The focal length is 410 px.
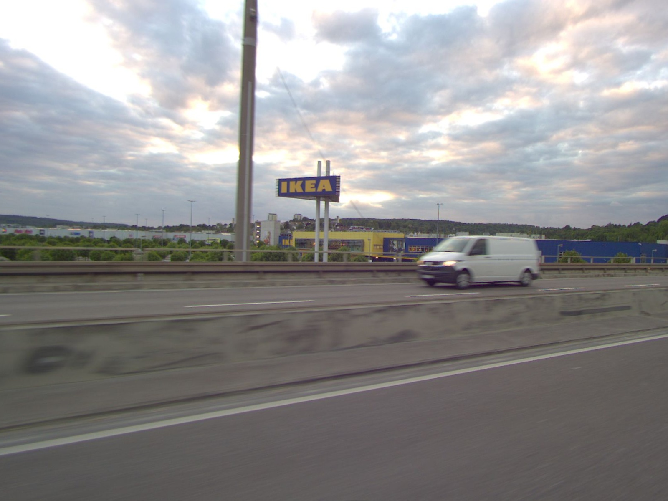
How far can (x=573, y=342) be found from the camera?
22.6 ft

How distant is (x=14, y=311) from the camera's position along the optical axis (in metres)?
8.02

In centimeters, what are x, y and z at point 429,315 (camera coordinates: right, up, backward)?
(152, -98, -642)

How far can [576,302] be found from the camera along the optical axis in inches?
323

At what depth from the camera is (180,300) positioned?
33.2ft

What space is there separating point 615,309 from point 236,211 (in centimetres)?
1568

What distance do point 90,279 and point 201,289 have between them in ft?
10.4

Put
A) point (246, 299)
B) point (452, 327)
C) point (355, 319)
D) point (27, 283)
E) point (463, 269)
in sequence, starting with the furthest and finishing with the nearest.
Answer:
point (463, 269)
point (27, 283)
point (246, 299)
point (452, 327)
point (355, 319)

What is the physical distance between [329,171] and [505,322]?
66.9 metres

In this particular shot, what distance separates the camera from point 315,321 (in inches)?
216

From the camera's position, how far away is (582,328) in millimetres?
7506

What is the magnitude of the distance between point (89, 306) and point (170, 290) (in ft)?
11.1

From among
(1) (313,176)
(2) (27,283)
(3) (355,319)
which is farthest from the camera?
(1) (313,176)

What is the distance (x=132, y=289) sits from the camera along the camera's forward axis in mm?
12342

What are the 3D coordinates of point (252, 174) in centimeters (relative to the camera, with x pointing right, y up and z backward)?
(-383, 345, -1974)

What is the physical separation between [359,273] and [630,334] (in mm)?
10293

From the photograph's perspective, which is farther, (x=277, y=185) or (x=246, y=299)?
(x=277, y=185)

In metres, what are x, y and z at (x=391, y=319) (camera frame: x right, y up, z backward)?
(0.86, -0.99, -6.10)

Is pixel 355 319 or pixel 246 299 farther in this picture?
pixel 246 299

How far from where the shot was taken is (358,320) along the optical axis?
5836 mm

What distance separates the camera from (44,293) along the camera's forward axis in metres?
11.0

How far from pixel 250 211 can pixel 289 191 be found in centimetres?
5506

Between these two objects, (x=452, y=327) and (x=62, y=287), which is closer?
(x=452, y=327)
